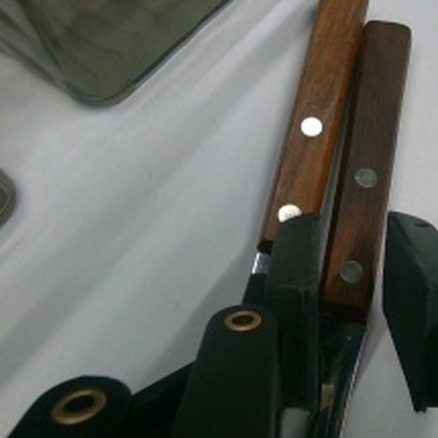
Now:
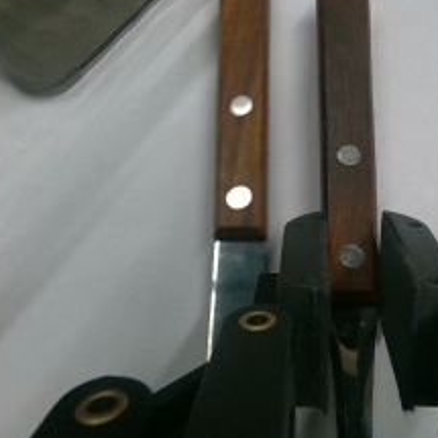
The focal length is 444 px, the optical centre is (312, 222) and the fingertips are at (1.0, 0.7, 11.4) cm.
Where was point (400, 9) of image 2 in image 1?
out of view
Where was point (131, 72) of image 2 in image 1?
[182, 88]
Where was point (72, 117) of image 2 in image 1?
[124, 128]
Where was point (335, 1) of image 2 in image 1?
[380, 36]
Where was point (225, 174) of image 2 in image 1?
[281, 192]
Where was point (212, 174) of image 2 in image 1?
[267, 190]
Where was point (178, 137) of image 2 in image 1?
[224, 153]
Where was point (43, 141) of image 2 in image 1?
[97, 150]
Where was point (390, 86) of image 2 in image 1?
[434, 114]
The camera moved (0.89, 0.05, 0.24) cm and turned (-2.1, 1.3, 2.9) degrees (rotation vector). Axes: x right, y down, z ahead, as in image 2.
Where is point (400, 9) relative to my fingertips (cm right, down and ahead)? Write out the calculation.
In image 1: out of view, so can't triangulate
Estimated depth ≈ 15.3 cm
Right of the camera = (x - centre x) · depth / focal length = (400 - 312) · 15.3 / 444 = 3.0 cm
Down from the camera = (y - centre y) · depth / focal length = (9 - 222) · 15.3 / 444 = -7.3 cm
Offset = (right, down, depth) - fingertips = (3.0, -7.3, 15.3) - (1.0, 0.7, 11.4) = (2.0, -8.0, 3.9) cm
Would the fingertips close on that exact spot? no
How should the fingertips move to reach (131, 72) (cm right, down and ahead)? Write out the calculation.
In image 1: (182, 88)
Lens distortion: small
Without the rotation = (182, 88) rotated by (2.1, -1.3, -2.9) degrees = (162, 76)
Shift in x = 162 - 131 = 31 px
Pixels from centre = 162 - 312 = -150 px
Depth = (focal length · move right - pixels from centre · move ahead) / shift = (444 · 0.89 - (-150) · 0.24) / 31 = (395.16 - (-36)) / 31 = 431.16 / 31 = 13.9 cm
Right of the camera = (x - centre x) · depth / focal length = (131 - 312) · 13.9 / 444 = -5.7 cm
Down from the camera = (y - centre y) · depth / focal length = (72 - 222) · 13.9 / 444 = -4.7 cm
Offset = (right, down, depth) - fingertips = (-5.7, -4.7, 13.9) - (1.0, 0.7, 11.4) = (-6.7, -5.4, 2.5) cm
Would the fingertips close on that exact spot? no
